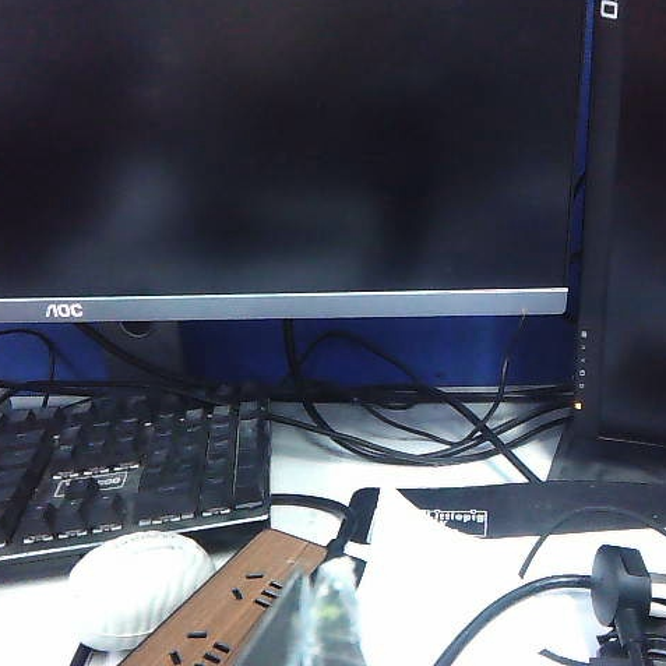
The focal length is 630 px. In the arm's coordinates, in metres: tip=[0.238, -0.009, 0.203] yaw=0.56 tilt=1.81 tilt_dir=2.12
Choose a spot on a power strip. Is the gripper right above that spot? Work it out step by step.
Power strip: pixel (229, 603)
Going straight down, the gripper lands: below the picture
Error right in the picture ≈ -0.069 m
Error up in the picture ≈ 0.168 m
Picture right, in the arm's axes = (cos(yaw), sin(yaw)) = (cos(0.56), sin(0.56)) = (0.847, 0.531)
Picture up, in the arm's axes = (-sin(yaw), cos(yaw)) = (-0.531, 0.847)
Move = error right × picture right + error up × picture up = -0.069 × (0.847, 0.531) + 0.168 × (-0.531, 0.847) = (-0.148, 0.106) m
Goal = tip + move = (0.238, -0.009) + (-0.148, 0.106) = (0.090, 0.097) m
Distance to move = √((-0.148)² + 0.106²) = 0.182 m
Lined up (within 0.02 m)? 0.182 ≥ 0.02, so no
